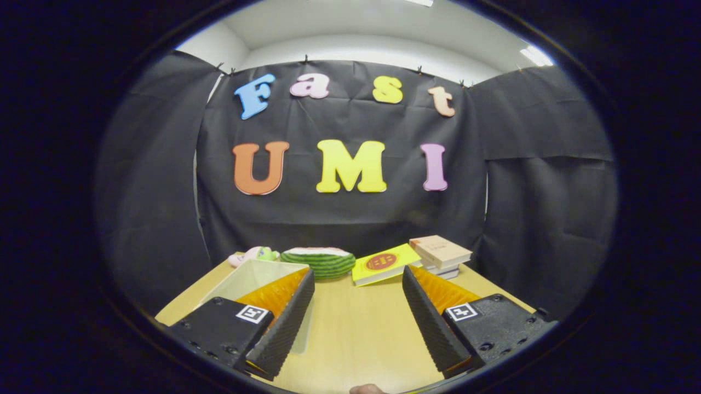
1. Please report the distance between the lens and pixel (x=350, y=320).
Approx. 376 millimeters.
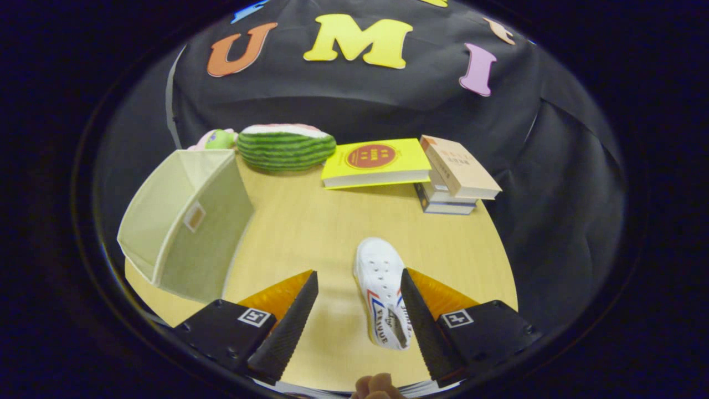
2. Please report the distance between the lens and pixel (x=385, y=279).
Approx. 244 millimeters.
